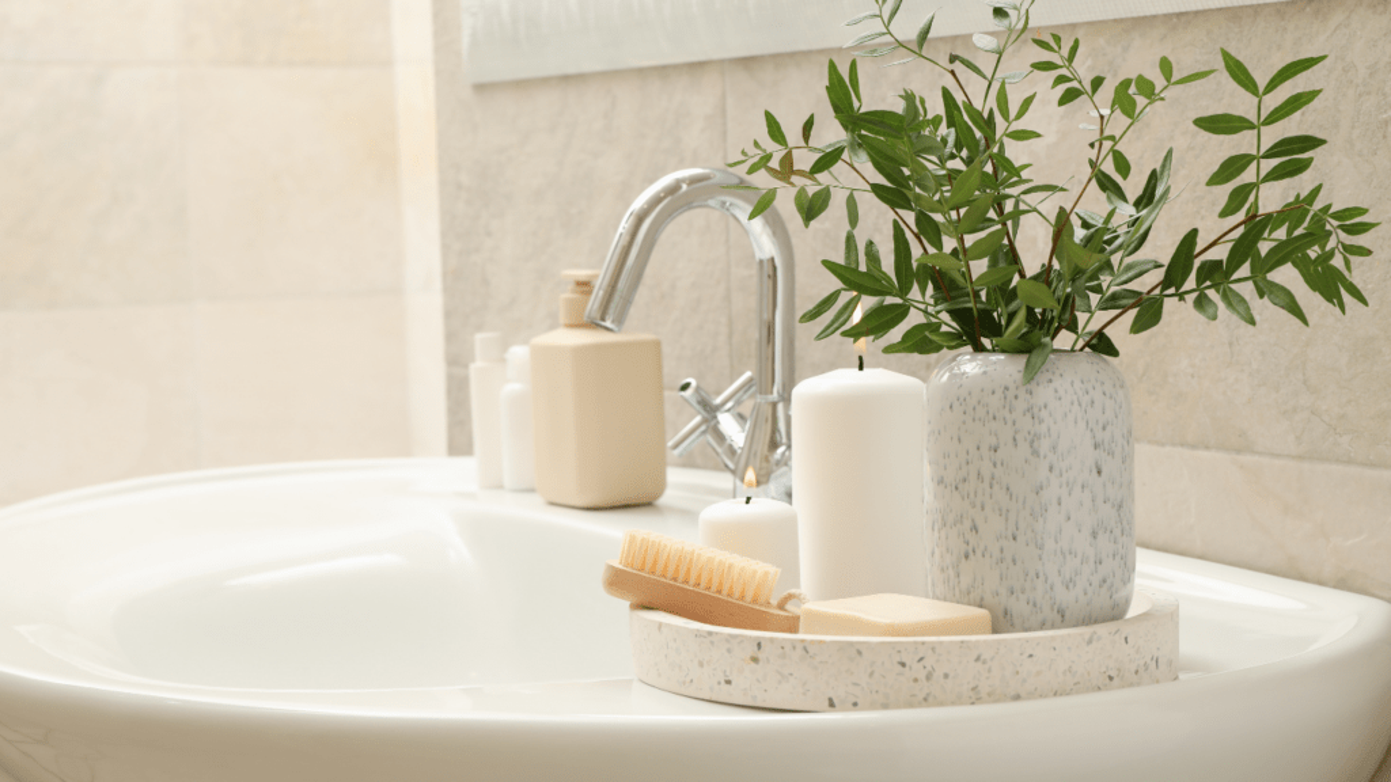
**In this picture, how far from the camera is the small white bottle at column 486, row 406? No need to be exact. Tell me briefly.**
That's 1536 mm.

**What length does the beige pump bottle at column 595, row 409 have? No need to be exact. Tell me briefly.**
It measures roughly 170 mm.

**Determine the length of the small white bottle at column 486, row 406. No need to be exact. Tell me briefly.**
It measures roughly 120 mm.

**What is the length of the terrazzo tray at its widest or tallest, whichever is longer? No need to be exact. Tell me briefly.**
My estimate is 252 mm.

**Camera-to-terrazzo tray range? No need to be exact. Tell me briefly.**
It's about 916 mm away.

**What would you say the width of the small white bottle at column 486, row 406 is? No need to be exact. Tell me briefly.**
Approximately 24 mm.

